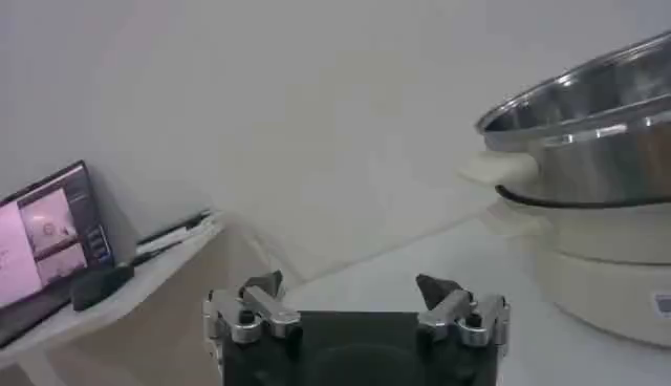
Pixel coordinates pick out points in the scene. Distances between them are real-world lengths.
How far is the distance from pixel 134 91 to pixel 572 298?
82.4 cm

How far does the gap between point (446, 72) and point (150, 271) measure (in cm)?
62.1

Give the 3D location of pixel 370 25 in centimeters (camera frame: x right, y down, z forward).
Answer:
(6.8, -30.3, 62.3)

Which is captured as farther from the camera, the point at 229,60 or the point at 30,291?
the point at 30,291

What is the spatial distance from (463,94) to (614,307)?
0.435 m

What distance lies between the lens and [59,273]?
2.542ft

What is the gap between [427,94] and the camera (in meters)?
0.646

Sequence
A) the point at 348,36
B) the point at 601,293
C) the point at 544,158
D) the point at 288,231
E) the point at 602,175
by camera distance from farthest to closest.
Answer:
the point at 288,231, the point at 348,36, the point at 601,293, the point at 544,158, the point at 602,175

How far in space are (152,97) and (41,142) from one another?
1.002ft

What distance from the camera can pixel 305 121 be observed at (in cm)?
69.2

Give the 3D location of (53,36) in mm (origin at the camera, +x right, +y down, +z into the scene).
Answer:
(-577, -325, 710)

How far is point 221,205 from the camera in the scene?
77.1 centimetres

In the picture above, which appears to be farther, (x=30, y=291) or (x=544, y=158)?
(x=30, y=291)

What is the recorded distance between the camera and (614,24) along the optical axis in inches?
22.39

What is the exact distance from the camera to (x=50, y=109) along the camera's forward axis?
29.82 inches

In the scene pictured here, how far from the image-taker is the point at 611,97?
437 mm

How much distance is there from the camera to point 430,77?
25.03 inches

